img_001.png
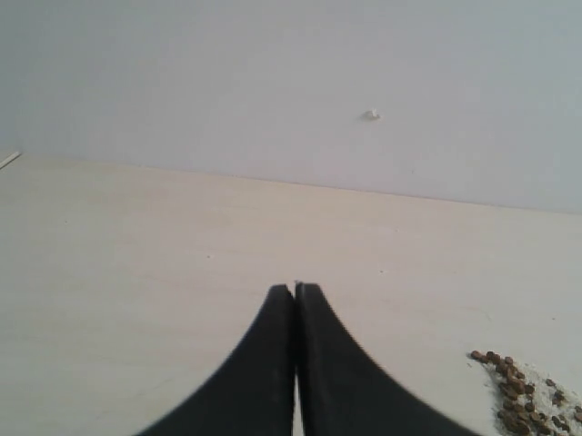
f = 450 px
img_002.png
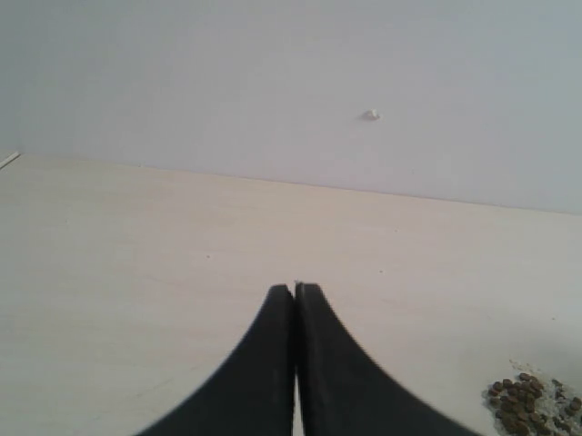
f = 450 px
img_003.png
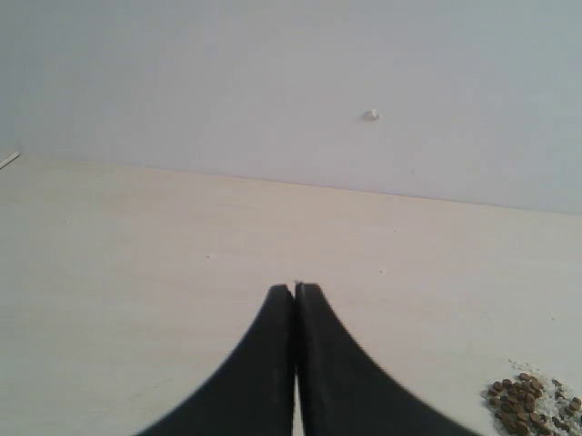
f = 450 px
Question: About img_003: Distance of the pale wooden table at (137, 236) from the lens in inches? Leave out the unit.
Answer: 21.4

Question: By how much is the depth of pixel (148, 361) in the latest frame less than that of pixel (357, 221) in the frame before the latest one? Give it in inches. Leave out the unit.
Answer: 10.5

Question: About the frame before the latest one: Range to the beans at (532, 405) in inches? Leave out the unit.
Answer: 14.9

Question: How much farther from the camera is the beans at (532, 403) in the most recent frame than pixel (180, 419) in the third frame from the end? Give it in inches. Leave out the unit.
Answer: 12.5

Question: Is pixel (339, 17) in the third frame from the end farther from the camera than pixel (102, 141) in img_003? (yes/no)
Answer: no

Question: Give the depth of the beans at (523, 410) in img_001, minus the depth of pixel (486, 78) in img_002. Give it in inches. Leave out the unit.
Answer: -10.2

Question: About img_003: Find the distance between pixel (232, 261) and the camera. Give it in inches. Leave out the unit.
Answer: 20.5

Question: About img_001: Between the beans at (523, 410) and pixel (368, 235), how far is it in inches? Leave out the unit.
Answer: 11.0

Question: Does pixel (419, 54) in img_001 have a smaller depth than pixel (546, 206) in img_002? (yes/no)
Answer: yes

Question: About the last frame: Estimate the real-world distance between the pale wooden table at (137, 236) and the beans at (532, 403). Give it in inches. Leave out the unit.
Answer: 17.3

